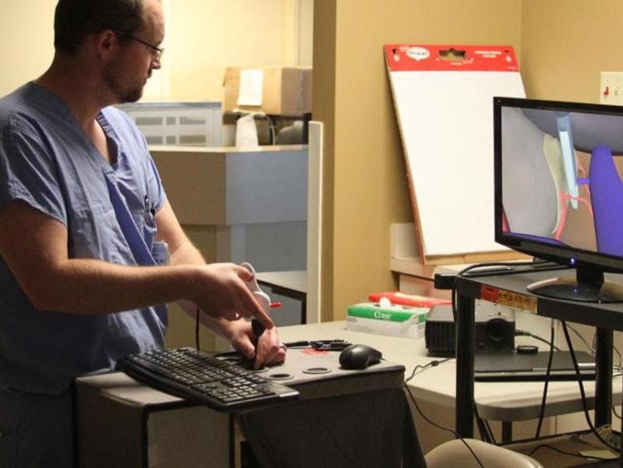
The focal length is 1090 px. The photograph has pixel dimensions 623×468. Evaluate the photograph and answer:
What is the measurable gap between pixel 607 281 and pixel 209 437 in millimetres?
905

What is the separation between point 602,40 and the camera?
3256 mm

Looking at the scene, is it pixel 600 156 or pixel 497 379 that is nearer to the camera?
pixel 600 156

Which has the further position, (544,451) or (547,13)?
(547,13)

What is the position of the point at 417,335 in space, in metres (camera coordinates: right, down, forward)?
(0.27, 0.26, 2.81)

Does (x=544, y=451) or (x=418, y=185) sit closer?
(x=544, y=451)

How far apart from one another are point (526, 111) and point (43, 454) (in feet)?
3.70

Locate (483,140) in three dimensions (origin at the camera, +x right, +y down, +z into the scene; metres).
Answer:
(0.53, -0.29, 3.38)

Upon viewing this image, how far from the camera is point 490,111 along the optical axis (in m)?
3.40

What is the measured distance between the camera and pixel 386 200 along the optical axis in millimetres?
3375

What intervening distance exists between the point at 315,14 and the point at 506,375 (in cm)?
143

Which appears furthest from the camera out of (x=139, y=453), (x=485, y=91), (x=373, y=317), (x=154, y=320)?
(x=485, y=91)

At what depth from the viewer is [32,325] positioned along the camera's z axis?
1.72m

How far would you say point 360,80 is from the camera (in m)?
3.30

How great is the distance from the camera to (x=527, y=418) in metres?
2.25

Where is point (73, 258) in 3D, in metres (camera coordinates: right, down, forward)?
(-0.37, 0.04, 1.71)

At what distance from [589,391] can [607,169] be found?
0.65 meters

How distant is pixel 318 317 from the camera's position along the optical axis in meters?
3.38

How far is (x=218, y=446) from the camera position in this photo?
1567 millimetres

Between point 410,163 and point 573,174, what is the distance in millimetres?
1248

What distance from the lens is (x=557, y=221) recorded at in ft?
6.86

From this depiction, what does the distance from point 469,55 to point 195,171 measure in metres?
1.15

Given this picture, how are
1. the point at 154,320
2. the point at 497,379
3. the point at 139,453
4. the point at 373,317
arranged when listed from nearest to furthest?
the point at 139,453 → the point at 154,320 → the point at 497,379 → the point at 373,317
